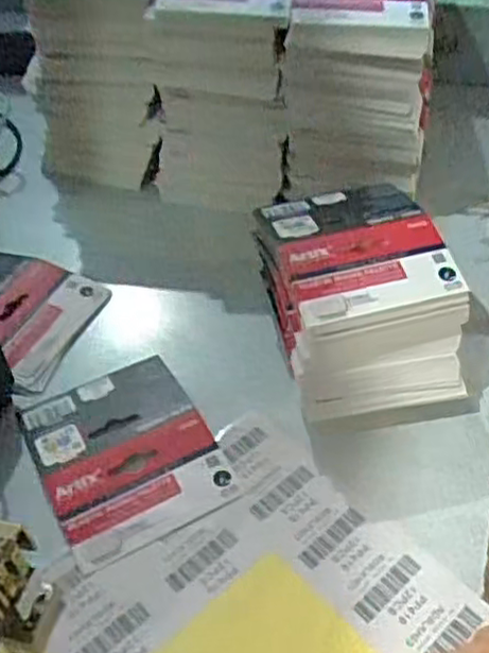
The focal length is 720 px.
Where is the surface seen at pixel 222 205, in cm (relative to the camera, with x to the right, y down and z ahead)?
(-1.9, -10.3, 61.7)

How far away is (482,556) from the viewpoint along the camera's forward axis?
15.22 inches

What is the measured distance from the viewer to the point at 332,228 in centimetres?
46.2

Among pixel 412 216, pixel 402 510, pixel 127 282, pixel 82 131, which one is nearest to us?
pixel 402 510

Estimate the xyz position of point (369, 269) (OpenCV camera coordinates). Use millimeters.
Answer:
(75, -34, 431)

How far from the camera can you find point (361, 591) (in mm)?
377

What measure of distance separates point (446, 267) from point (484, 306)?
10.3cm

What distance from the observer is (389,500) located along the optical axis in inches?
16.43

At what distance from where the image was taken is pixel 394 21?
1.708 feet

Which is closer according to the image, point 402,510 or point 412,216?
point 402,510

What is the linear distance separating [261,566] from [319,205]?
239mm

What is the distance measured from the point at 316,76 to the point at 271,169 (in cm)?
8.3

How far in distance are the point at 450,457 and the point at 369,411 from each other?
0.185ft

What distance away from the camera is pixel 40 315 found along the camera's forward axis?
1.717 feet

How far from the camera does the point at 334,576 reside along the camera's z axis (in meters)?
0.38

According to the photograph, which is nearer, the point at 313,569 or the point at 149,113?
the point at 313,569

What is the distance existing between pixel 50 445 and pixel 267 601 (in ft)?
0.54

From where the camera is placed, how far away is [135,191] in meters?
0.64

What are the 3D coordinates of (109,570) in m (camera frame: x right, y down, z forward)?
(-0.072, 0.131, 0.393)

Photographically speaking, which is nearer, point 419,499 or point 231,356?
point 419,499

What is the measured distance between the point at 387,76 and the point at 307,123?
7.1 centimetres

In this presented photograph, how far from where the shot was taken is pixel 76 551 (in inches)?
15.73

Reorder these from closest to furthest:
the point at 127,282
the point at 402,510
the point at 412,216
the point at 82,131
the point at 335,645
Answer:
the point at 335,645 < the point at 402,510 < the point at 412,216 < the point at 127,282 < the point at 82,131
